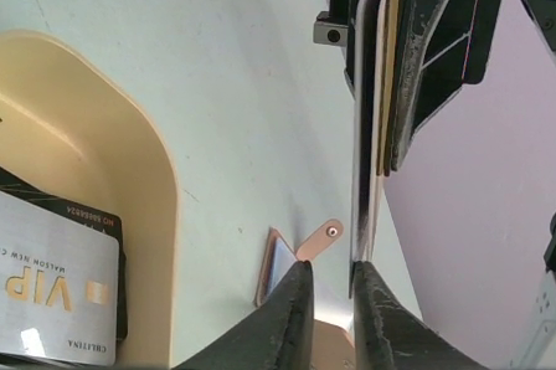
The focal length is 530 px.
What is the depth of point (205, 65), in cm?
40.9
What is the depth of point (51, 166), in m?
0.229
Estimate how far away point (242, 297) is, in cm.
35.9
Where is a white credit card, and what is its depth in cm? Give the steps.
Pixel: (15, 287)
Edge pixels: (5, 353), (41, 209)
Size in pixels = sqrt((41 - 5)**2 + (353 - 209)**2) = 148 px
True size ~ 5.3 cm
Depth = focal length * true size / size in pixels = 530 * 5.3 / 148 = 19.0 cm
